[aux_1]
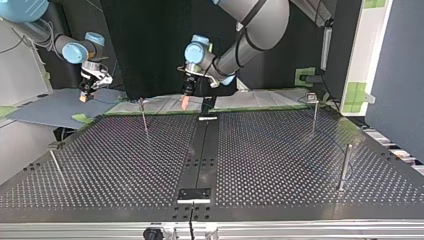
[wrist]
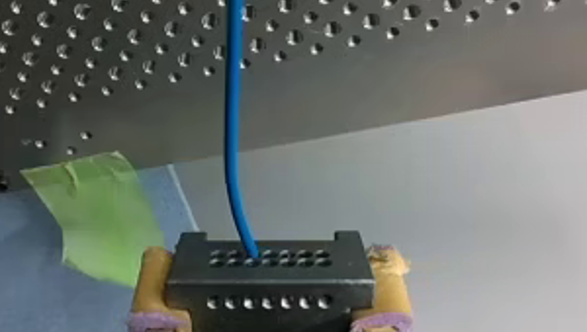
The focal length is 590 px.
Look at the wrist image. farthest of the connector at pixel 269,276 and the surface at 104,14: the surface at 104,14
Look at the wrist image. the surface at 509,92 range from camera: 351 mm
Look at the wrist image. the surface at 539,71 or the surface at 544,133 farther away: the surface at 544,133
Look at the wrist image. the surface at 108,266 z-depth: 408 mm
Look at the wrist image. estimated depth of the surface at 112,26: 304 mm
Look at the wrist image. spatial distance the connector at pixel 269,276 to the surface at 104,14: 225 mm
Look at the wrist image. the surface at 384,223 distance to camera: 460 mm
